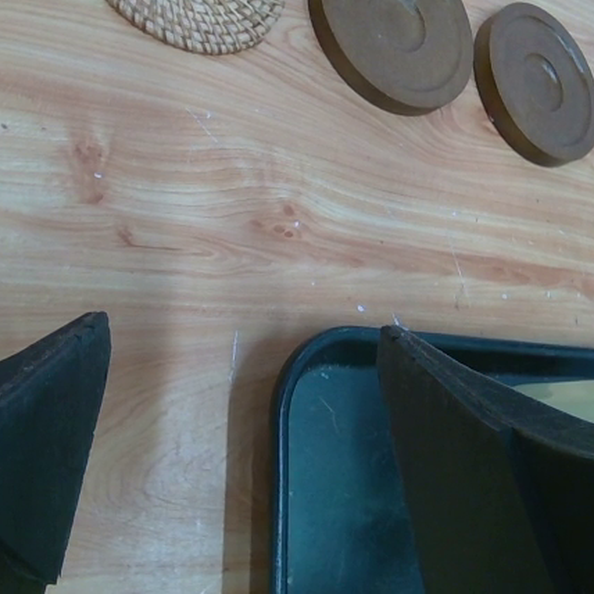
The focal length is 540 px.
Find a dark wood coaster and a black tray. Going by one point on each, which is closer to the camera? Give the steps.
Dark wood coaster: pixel (536, 88), depth ≈ 34.4 cm
Black tray: pixel (342, 528), depth ≈ 23.2 cm
Compare the depths: 23.2 < 34.4
Closer: black tray
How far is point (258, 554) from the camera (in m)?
0.215
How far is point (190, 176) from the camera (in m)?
0.233
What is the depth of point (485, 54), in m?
0.327
